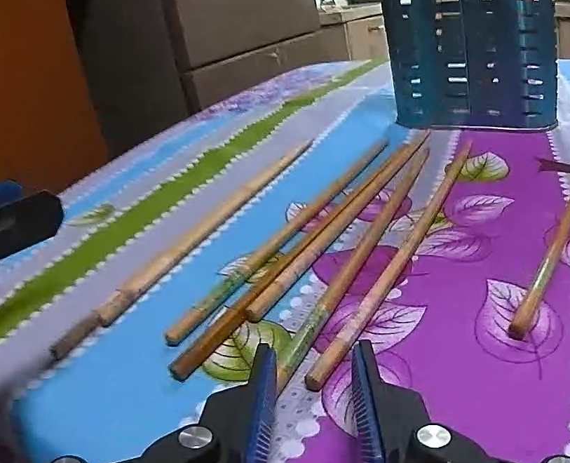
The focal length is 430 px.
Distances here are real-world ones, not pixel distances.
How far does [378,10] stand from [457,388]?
213.8 centimetres

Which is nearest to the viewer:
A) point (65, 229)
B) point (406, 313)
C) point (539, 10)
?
point (406, 313)

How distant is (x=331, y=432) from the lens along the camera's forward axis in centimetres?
12.2

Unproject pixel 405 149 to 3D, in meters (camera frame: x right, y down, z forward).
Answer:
(0.088, -0.060, 0.304)

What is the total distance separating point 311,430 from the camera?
12.5 centimetres

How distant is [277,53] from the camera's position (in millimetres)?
1030

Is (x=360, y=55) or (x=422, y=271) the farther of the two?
(x=360, y=55)

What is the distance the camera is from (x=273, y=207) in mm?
272

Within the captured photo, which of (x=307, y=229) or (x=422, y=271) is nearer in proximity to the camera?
(x=422, y=271)

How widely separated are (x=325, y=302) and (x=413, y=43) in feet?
0.829

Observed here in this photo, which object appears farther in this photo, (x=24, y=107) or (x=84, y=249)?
(x=24, y=107)

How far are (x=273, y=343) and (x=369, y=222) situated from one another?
0.096 metres

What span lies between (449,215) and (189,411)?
0.532ft

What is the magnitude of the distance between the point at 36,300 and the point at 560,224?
0.296 metres

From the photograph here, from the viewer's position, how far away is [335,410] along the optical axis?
130 millimetres

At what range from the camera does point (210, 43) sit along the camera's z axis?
85.3 centimetres

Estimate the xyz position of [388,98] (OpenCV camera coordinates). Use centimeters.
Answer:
(11.0, -14.5, 44.5)

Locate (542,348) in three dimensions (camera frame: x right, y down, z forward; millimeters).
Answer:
(90, 41, 128)

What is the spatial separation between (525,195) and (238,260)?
0.545ft

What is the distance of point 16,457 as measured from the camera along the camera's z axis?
128 mm

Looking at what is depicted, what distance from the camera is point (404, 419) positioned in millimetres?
86

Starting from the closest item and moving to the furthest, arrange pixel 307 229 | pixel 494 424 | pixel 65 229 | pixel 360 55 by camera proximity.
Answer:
pixel 494 424
pixel 307 229
pixel 65 229
pixel 360 55

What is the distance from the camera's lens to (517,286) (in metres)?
0.160
